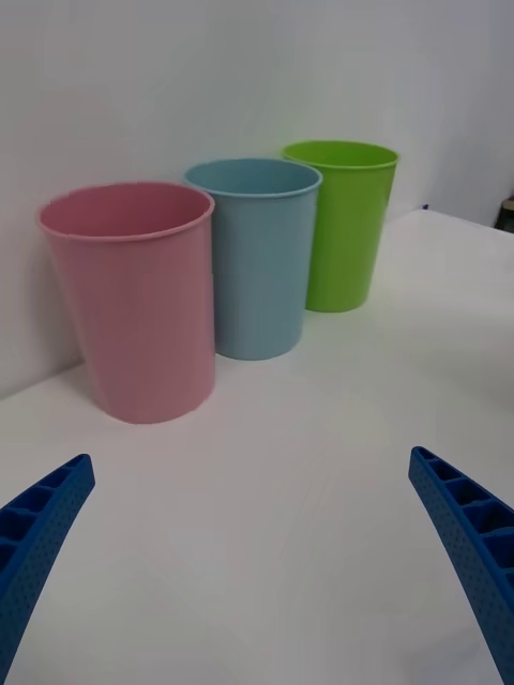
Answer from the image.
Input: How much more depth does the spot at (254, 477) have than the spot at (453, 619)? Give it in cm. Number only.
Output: 10.1
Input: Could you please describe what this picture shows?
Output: Three open bins, one pink, one light blue and one lime green, stand in a row against a pale wall on a white surface, with two blue gripper fingers at the lower edges of the view.
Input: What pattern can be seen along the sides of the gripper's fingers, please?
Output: Hollow cells divided by ribs
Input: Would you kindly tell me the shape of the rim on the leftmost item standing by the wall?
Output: Its rim is round.
